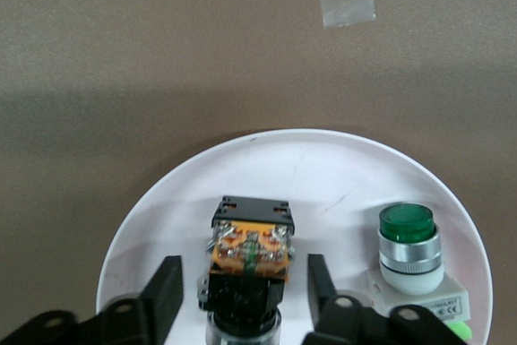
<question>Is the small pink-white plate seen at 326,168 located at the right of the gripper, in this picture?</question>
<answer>yes</answer>
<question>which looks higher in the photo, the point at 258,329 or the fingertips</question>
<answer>the fingertips</answer>
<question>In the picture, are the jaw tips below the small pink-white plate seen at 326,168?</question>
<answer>yes</answer>
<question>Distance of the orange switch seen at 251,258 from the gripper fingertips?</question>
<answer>approximately 2.5 cm</answer>
